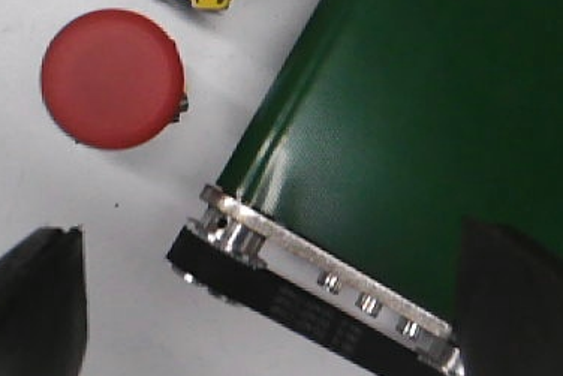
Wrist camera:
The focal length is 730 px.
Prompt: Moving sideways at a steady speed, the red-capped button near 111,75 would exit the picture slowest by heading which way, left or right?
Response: right

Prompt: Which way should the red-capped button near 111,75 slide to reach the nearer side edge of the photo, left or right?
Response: left

